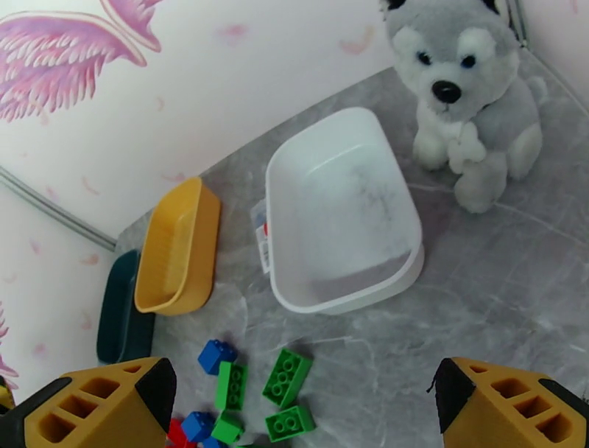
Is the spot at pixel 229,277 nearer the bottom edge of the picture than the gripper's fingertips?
No.
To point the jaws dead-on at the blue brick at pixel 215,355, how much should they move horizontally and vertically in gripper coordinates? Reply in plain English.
It's 11.3 cm left and 23.1 cm down in the gripper's frame.
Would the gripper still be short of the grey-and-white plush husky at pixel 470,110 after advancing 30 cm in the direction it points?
No
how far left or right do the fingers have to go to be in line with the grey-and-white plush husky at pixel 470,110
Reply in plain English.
It comes to 12.1 cm right.
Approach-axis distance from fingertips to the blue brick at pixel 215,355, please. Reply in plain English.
About 19.0 cm.
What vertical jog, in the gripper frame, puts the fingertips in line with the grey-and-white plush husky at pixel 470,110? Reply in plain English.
Moving 7.2 cm up aligns it.
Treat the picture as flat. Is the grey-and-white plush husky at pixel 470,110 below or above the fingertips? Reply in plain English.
The grey-and-white plush husky at pixel 470,110 appears above the fingertips in the picture.
